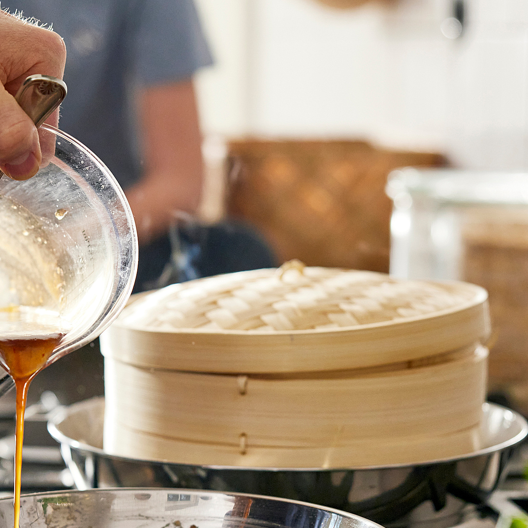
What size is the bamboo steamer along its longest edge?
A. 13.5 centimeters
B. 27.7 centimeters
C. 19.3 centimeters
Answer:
C
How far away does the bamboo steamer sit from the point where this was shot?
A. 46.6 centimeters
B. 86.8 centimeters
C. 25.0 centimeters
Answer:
B
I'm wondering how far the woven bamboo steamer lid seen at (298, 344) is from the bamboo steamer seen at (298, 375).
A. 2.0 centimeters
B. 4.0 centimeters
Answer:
A
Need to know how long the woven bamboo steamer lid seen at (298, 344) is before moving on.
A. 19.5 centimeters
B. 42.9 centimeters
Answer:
A
